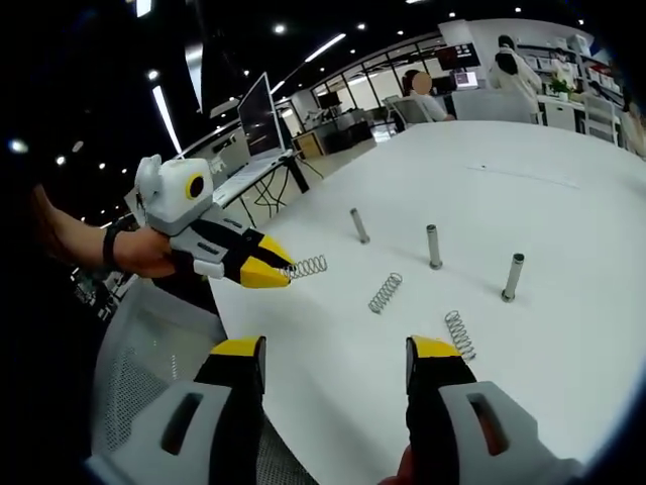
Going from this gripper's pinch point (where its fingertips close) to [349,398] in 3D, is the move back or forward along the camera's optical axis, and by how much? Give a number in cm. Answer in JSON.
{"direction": "forward", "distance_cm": 3.7}

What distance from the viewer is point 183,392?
4.8 centimetres

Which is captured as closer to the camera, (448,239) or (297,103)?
(448,239)

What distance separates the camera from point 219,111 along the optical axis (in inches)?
161.06

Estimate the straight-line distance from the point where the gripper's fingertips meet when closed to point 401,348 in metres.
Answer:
0.09

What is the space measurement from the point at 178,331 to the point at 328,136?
5100 mm

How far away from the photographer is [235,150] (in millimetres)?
4901

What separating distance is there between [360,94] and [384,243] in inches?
238.38

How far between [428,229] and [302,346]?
196mm

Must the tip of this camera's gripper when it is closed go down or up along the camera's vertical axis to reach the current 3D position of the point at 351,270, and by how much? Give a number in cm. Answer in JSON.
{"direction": "up", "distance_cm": 2.8}

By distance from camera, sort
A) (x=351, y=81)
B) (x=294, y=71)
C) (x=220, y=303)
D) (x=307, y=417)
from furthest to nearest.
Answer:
(x=351, y=81) → (x=294, y=71) → (x=220, y=303) → (x=307, y=417)

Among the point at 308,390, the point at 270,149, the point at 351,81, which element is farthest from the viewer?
the point at 351,81

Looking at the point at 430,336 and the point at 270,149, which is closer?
the point at 430,336

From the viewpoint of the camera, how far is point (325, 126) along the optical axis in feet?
14.67

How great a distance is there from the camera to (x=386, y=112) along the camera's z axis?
15.001 ft

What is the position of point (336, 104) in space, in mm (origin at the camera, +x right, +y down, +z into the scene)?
(103, -3365, 4253)

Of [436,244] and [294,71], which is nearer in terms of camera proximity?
[436,244]

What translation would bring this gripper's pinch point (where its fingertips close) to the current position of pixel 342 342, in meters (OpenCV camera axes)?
(0.007, 0.042, 0.091)

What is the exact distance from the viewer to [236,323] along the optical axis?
30.8 centimetres

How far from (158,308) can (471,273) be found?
0.45 metres

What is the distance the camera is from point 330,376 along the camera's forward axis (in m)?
0.19

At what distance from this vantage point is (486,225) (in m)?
0.25

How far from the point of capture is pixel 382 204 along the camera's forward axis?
0.41 metres

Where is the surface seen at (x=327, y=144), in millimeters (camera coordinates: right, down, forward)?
(-111, -2394, 4628)

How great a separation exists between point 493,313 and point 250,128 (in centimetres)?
79.8

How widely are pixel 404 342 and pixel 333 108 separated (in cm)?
558.9

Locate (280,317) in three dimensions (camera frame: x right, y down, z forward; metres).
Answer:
(-0.074, 0.100, 0.284)
